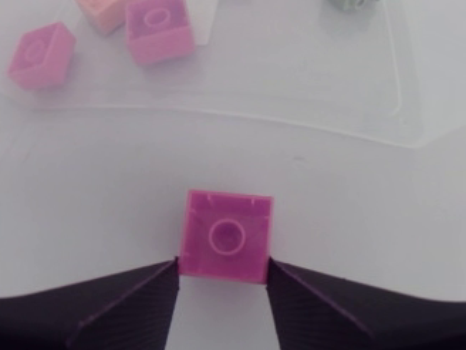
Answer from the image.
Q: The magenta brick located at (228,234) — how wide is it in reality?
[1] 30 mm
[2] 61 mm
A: [1]
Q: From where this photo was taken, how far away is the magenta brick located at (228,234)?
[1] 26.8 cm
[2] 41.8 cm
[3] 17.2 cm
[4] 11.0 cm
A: [4]
